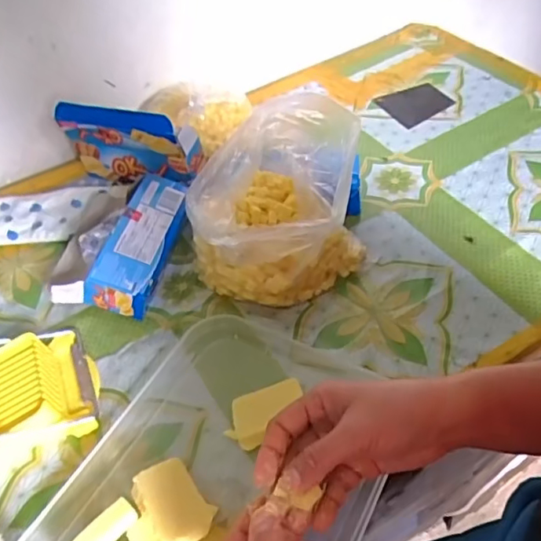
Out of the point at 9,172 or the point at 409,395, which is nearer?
the point at 409,395

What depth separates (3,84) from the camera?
727 mm

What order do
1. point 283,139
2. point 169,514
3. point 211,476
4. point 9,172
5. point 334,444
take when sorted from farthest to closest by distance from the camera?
point 9,172 → point 283,139 → point 211,476 → point 169,514 → point 334,444

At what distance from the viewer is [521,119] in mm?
761

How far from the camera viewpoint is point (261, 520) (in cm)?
33.3

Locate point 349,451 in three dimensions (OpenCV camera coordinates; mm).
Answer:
(50, 114, 342)

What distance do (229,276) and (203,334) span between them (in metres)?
0.066

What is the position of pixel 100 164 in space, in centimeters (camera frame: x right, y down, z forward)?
(-23.7, -14.8, 75.9)

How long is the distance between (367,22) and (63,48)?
0.799 meters

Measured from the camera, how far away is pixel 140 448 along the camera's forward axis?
1.661ft

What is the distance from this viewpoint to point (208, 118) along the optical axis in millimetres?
768

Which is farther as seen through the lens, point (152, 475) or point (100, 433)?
point (100, 433)

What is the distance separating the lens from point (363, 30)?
1306 millimetres

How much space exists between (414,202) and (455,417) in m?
0.383

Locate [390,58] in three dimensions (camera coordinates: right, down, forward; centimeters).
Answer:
(21.0, -36.9, 92.1)

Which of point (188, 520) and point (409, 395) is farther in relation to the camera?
point (188, 520)

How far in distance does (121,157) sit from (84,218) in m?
0.098

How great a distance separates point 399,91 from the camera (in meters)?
0.857

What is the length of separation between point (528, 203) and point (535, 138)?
133mm

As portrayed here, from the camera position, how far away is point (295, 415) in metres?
0.375

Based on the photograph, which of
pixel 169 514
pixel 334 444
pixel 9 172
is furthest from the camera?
pixel 9 172

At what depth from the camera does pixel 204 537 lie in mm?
445

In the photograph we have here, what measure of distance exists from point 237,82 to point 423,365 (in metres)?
1.140
